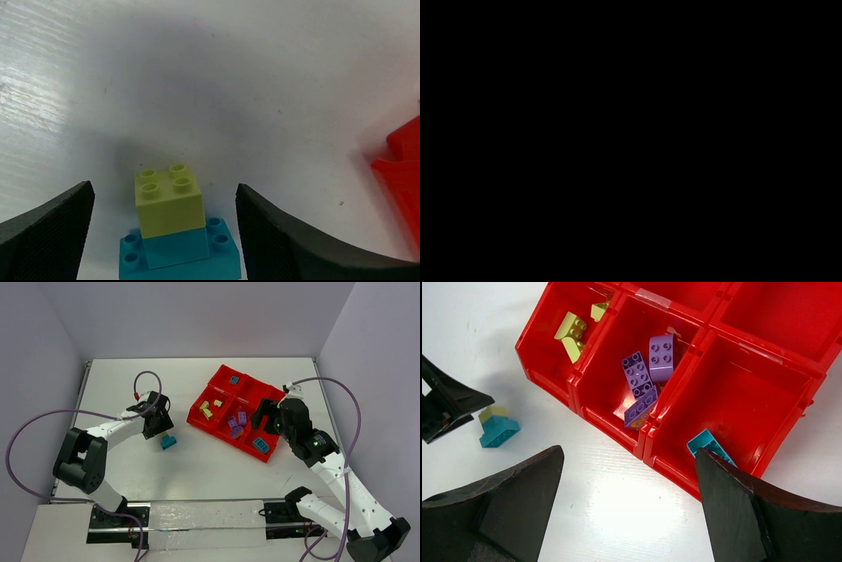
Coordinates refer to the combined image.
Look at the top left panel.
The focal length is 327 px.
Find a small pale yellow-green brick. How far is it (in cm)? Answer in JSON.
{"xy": [168, 195], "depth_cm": 15.3}
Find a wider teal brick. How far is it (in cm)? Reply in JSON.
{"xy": [179, 277], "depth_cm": 16.7}
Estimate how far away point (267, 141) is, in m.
0.181
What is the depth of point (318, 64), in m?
0.169
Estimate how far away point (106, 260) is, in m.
0.197
